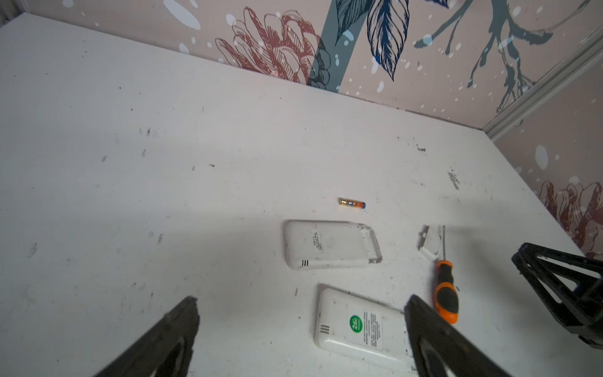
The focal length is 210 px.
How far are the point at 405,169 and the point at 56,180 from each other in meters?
0.525

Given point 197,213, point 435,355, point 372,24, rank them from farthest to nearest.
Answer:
point 372,24 → point 197,213 → point 435,355

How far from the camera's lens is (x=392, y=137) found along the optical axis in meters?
0.491

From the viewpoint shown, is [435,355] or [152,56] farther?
[152,56]

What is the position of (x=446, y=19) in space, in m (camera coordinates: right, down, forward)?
(0.326, -0.343, 0.470)

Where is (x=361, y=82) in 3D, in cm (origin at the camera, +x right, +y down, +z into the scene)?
(16.1, -24.9, 55.8)

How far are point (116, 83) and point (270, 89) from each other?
25.5 cm

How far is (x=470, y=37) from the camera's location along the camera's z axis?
50.2 centimetres

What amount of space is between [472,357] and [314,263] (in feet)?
0.639

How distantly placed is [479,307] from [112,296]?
0.449 m

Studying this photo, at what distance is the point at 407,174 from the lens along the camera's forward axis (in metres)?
0.429

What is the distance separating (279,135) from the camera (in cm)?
37.5

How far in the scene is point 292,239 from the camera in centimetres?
25.7

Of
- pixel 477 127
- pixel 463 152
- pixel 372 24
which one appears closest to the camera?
pixel 372 24

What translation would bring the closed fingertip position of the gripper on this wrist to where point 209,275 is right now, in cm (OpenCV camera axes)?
(-9.5, 4.0, 12.9)

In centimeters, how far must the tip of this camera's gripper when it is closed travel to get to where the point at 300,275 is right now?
16.6

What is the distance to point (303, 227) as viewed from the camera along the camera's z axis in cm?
27.0

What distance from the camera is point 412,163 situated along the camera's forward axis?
455 mm

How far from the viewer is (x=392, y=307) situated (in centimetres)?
26.6

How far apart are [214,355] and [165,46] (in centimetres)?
52.9

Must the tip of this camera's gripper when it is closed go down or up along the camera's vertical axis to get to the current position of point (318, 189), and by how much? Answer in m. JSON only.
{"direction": "up", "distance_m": 0.042}

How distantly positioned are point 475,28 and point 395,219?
0.485m

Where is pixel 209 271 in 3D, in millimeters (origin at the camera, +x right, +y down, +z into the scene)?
(-97, 87, 226)

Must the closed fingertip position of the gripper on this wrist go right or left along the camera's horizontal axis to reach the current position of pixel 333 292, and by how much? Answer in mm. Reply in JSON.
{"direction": "right", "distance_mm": 38}

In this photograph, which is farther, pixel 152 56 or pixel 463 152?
pixel 463 152

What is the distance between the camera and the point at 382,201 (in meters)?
0.364
